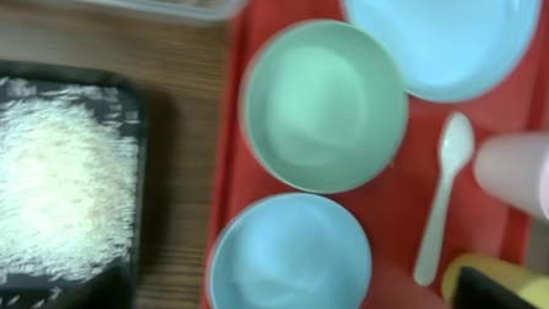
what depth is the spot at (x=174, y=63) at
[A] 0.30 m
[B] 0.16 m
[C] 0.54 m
[A] 0.30 m
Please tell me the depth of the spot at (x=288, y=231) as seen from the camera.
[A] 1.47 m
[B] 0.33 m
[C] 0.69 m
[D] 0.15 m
[B] 0.33 m
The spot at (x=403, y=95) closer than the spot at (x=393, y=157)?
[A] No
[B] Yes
[B] Yes
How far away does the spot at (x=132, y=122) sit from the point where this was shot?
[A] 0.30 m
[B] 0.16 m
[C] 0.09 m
[A] 0.30 m
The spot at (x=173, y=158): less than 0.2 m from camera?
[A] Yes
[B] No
[B] No
